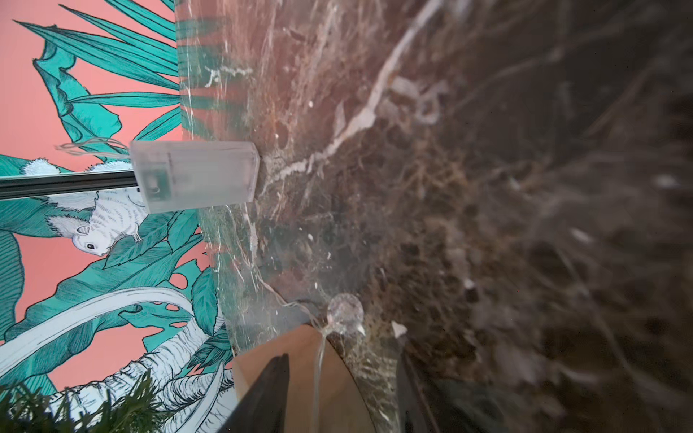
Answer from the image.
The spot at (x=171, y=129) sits 22.8 inches from the camera.
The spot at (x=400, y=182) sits 3.2 inches from the camera.
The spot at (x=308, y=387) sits 4.9 inches from the camera.
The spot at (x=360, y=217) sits 4.1 inches from the camera.
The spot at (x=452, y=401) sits 3.2 inches from the camera.
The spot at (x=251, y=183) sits 7.9 inches from the camera.
